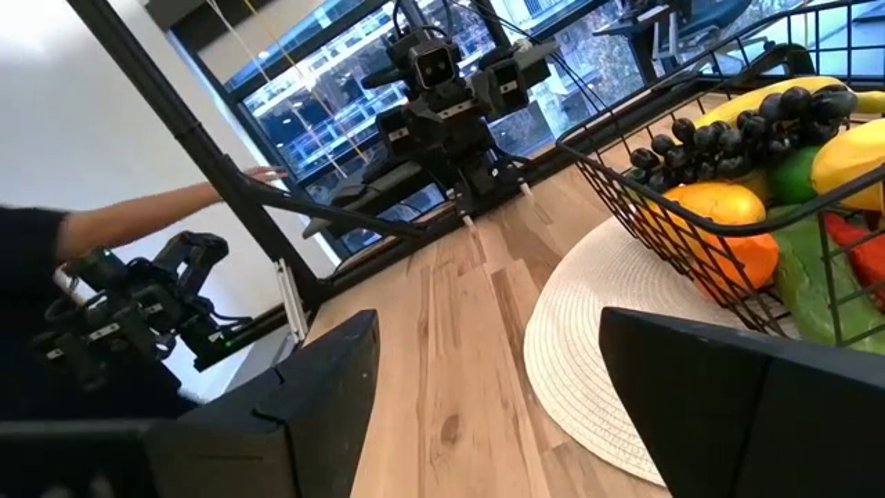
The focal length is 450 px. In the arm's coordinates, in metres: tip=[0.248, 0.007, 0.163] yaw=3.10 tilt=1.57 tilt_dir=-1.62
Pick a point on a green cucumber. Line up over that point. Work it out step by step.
Green cucumber: pixel (799, 275)
Where the gripper would land: below the image
Error right in the image ≈ 0.141 m
Error up in the image ≈ 0.140 m
Image right, in the arm's axes = (cos(yaw), sin(yaw)) = (cos(3.10), sin(3.10)) = (-0.999, 0.042)
Image up, in the arm's axes = (-sin(yaw), cos(yaw)) = (-0.042, -0.999)
Move = error right × image right + error up × image up = 0.141 × (-0.999, 0.042) + 0.140 × (-0.042, -0.999) = (-0.147, -0.134) m
Goal = tip + move = (0.248, 0.007) + (-0.147, -0.134) = (0.101, -0.127) m
Length of the move = √((-0.147)² + (-0.134)²) = 0.199 m
Already lined up (within 0.02 m)? 0.199 ≥ 0.02, so no
